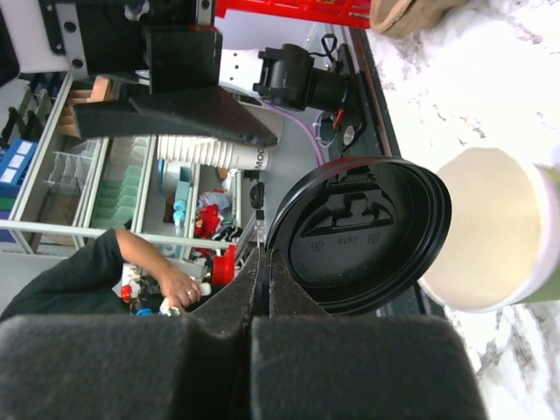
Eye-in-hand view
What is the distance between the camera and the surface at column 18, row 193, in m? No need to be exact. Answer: 1.92
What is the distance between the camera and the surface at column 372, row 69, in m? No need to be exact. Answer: 0.51
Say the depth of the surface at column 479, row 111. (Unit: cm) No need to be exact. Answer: 32
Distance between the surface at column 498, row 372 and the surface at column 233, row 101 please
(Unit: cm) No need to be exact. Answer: 29
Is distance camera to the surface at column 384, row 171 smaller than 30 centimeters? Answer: yes
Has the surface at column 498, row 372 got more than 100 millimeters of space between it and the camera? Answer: yes
